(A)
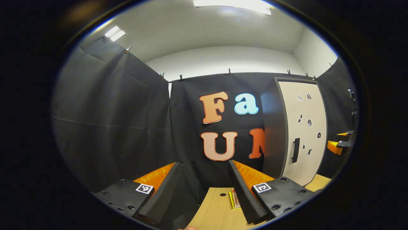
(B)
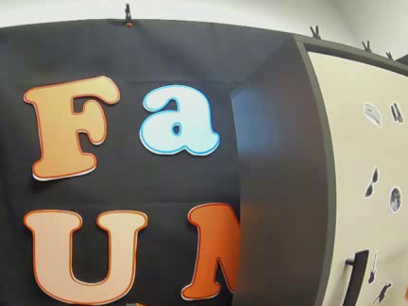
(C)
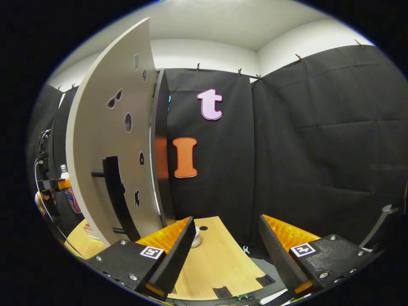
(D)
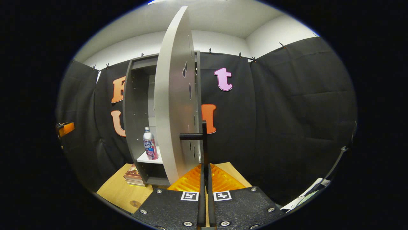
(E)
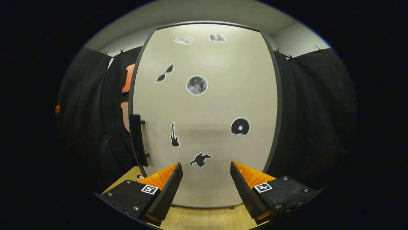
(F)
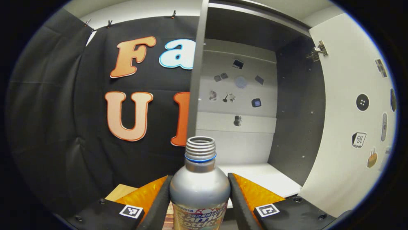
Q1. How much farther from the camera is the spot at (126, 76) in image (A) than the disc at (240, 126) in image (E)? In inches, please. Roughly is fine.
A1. 9 inches.

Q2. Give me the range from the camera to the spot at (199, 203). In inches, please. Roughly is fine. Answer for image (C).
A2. 37 inches.

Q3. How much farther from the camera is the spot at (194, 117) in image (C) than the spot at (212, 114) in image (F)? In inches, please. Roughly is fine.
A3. 17 inches.

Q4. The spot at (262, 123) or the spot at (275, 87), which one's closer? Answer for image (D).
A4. The spot at (275, 87).

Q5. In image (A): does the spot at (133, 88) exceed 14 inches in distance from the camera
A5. Yep.

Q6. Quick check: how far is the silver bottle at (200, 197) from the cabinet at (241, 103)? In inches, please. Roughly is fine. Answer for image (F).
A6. 18 inches.

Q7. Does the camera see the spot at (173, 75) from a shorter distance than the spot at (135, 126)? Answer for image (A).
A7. Nope.

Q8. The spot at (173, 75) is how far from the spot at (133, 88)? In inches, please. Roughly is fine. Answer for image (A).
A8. 50 inches.

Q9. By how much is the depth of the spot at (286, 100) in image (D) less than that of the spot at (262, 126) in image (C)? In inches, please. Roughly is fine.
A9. 13 inches.

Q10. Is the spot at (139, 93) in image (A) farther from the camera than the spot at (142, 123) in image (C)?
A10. Yep.

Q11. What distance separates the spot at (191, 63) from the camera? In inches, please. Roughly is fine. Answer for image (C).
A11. 38 inches.

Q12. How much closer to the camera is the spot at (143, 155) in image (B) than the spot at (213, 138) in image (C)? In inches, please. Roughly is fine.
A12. 5 inches.

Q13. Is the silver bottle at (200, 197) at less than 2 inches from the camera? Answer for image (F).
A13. Nope.

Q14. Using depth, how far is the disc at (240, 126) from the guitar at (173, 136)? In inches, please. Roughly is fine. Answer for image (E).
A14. 6 inches.

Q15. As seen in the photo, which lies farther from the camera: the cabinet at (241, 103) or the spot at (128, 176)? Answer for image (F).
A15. The spot at (128, 176).

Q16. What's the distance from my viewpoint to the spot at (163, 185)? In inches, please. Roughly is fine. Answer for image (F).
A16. 4 inches.

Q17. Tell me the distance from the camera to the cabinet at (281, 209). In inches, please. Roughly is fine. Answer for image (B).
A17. 22 inches.

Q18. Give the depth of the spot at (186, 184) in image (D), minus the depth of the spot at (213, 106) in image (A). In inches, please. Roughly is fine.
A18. -35 inches.

